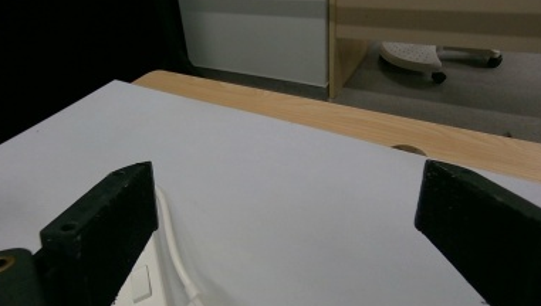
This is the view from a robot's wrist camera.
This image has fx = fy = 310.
Operator: Depth order question: does pixel (361, 299) come after pixel (496, 48) going away from the camera? (Y/N)
Robot: N
Operator: Compute the depth of pixel (413, 203) in camera coordinates. Round it. Tell me briefly.
Robot: Measured from the camera, pixel (413, 203) is 30 cm away.
Operator: Okay, how far behind pixel (291, 259) does pixel (216, 54) sit? Round it. Tell me briefly.
Robot: Compared with pixel (291, 259), pixel (216, 54) is farther from the lens by 143 cm.
Operator: Pixel (274, 223) is how far from the camera? Round it. Tell me briefly.
Robot: Pixel (274, 223) is at a depth of 30 cm.
Operator: What's the distance from my viewpoint to pixel (159, 238)? Round it. Tell me briefly.
Robot: From the lens, pixel (159, 238) is about 29 cm away.
